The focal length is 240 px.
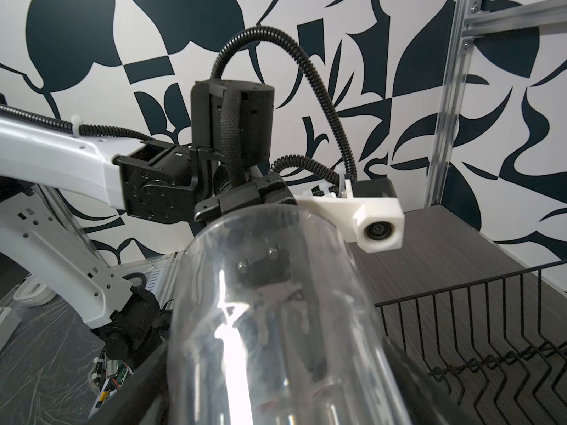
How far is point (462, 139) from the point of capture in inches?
24.26

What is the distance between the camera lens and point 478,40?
0.529m

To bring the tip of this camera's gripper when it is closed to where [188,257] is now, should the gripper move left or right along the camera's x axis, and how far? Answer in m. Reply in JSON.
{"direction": "left", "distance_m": 0.032}

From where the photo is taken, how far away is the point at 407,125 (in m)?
0.640

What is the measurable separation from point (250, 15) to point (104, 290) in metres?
0.538

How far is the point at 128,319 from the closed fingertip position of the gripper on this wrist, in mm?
372

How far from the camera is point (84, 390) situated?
407 mm

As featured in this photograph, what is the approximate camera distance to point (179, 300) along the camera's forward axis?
0.080 meters

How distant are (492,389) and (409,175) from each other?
51.1 centimetres

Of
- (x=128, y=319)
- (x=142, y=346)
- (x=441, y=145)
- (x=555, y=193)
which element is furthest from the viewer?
(x=441, y=145)

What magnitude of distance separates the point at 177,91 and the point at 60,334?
0.570m

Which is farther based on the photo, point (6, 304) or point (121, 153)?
point (6, 304)

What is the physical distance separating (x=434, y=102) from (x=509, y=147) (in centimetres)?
19.6

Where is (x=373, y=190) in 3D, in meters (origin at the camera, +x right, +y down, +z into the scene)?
(0.068, -0.016, 0.183)

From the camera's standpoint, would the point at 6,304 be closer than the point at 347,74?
No

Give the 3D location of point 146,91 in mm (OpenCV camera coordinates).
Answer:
(-299, -246, 510)

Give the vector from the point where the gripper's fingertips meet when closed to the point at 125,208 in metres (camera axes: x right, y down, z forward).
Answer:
(-0.155, -0.055, 0.139)

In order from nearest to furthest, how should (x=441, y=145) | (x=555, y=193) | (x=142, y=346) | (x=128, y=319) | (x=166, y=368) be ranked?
(x=166, y=368) → (x=128, y=319) → (x=142, y=346) → (x=555, y=193) → (x=441, y=145)

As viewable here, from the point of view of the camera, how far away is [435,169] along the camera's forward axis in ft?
2.273

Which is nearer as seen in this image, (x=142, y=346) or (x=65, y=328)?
(x=142, y=346)

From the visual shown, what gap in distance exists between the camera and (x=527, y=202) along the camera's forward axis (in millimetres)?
495

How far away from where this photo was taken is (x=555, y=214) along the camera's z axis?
45.2 centimetres

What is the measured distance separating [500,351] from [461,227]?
0.304 m

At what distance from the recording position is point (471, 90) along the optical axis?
1.861 ft

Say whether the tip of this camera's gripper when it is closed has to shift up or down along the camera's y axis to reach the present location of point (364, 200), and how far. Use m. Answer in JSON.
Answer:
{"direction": "up", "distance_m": 0.059}

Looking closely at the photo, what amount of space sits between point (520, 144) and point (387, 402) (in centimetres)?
63.5

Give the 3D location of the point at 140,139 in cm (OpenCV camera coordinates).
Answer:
(-15.9, -7.5, 25.8)
